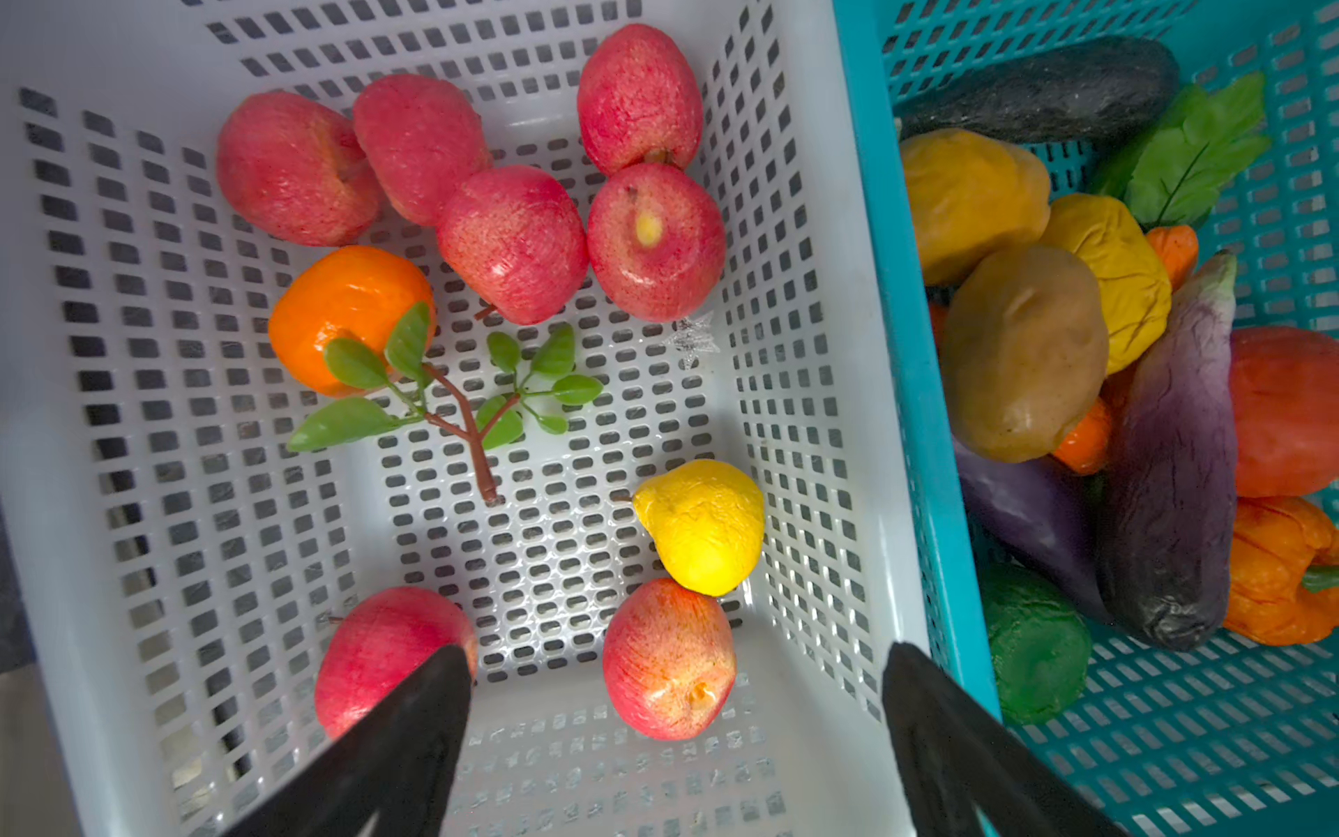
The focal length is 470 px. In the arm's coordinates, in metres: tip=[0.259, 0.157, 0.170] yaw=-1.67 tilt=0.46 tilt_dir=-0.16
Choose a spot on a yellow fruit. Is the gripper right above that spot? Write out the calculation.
Yellow fruit: at (699, 507)
Spot straight below the gripper: (662, 525)
Offset right in the image ≈ 0.016 m
Offset up in the image ≈ 0.009 m
Image right, in the arm's axes = (cos(yaw), sin(yaw)) = (cos(-1.67), sin(-1.67)) = (-0.099, -0.995)
Image up, in the arm's axes = (-sin(yaw), cos(yaw)) = (0.995, -0.099)
Move = offset right × image right + offset up × image up = 0.016 × (-0.099, -0.995) + 0.009 × (0.995, -0.099) = (0.007, -0.017) m
Goal = tip + move = (0.259, 0.157) + (0.007, -0.017) = (0.266, 0.140) m
Distance to move = √(0.007² + (-0.017)²) = 0.018 m
Lined up (within 0.02 m)? 0.018 < 0.02, so yes
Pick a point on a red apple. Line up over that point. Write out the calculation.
Red apple: at (667, 640)
Spot straight below the gripper: (662, 525)
Offset right in the image ≈ 0.002 m
Offset up in the image ≈ -0.042 m
Image right, in the arm's axes = (cos(yaw), sin(yaw)) = (cos(-1.67), sin(-1.67)) = (-0.099, -0.995)
Image up, in the arm's axes = (-sin(yaw), cos(yaw)) = (0.995, -0.099)
Move = offset right × image right + offset up × image up = 0.002 × (-0.099, -0.995) + (-0.042) × (0.995, -0.099) = (-0.042, 0.002) m
Goal = tip + move = (0.259, 0.157) + (-0.042, 0.002) = (0.217, 0.159) m
Distance to move = √((-0.042)² + 0.002²) = 0.042 m
Lined up before moving (within 0.02 m)? 0.042 ≥ 0.02, so no
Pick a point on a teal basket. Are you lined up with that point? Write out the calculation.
Teal basket: at (1197, 742)
Spot straight below the gripper: (662, 525)
Offset right in the image ≈ 0.234 m
Offset up in the image ≈ -0.090 m
Image right, in the arm's axes = (cos(yaw), sin(yaw)) = (cos(-1.67), sin(-1.67)) = (-0.099, -0.995)
Image up, in the arm's axes = (-sin(yaw), cos(yaw)) = (0.995, -0.099)
Move = offset right × image right + offset up × image up = 0.234 × (-0.099, -0.995) + (-0.090) × (0.995, -0.099) = (-0.113, -0.224) m
Goal = tip + move = (0.259, 0.157) + (-0.113, -0.224) = (0.146, -0.067) m
Distance to move = √((-0.113)² + (-0.224)²) = 0.251 m
Lined up (within 0.02 m)? 0.251 ≥ 0.02, so no
